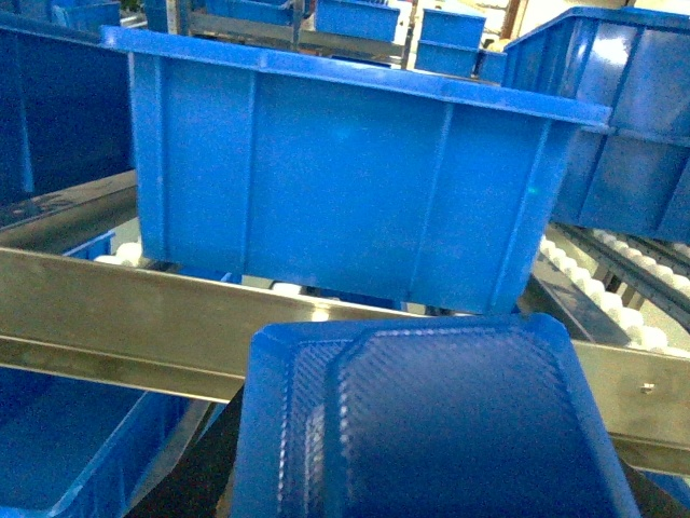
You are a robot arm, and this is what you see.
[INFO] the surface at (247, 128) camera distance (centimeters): 30
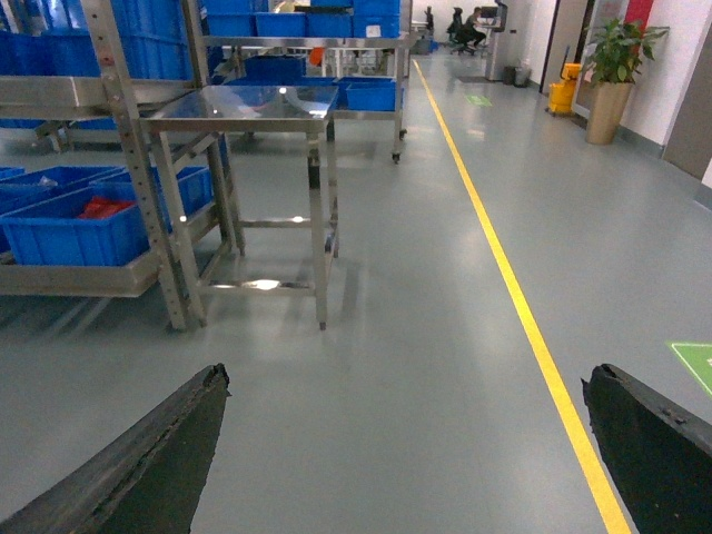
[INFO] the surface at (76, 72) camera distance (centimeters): 153
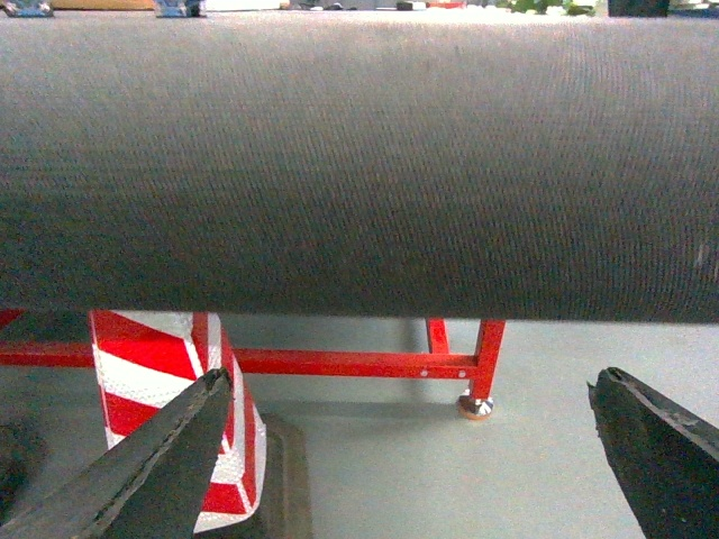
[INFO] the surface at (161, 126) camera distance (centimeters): 12
